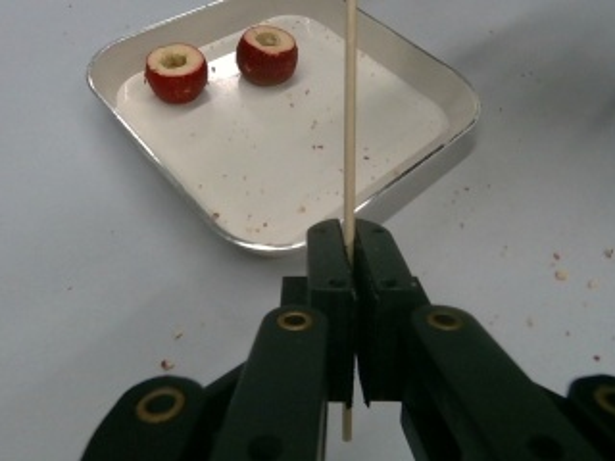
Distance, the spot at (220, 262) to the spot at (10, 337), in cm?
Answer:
My estimate is 7.6 centimeters.
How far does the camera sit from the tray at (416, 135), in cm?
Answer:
21.0 centimeters from the camera.
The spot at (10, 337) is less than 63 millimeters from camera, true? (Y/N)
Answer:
N.
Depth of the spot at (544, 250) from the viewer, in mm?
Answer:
I'd say 182 millimeters.
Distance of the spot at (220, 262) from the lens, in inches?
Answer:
6.5 inches.
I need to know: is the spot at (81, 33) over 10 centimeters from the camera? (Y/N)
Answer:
Y.
